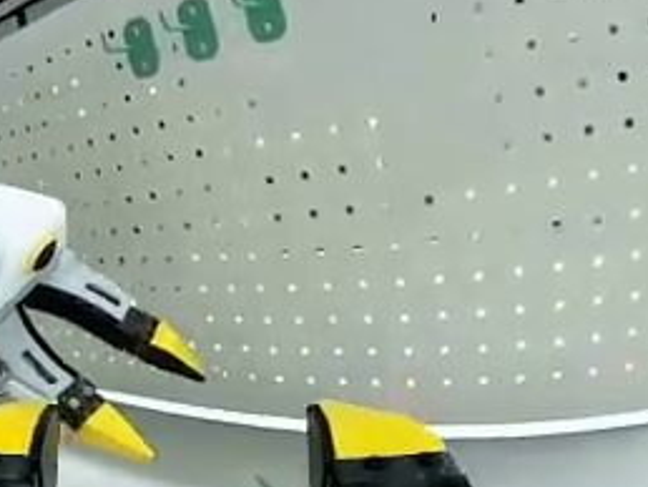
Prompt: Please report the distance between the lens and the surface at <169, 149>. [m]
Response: About 0.369 meters from the camera.

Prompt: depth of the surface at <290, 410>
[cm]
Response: Around 41.5 centimeters.

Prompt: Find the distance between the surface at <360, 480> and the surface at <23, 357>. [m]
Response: About 0.254 meters.

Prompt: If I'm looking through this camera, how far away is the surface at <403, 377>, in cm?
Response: Somewhere near 36.9 centimeters.

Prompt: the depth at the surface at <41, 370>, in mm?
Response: The surface at <41, 370> sits about 273 millimeters away.

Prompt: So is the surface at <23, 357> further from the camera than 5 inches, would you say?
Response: yes

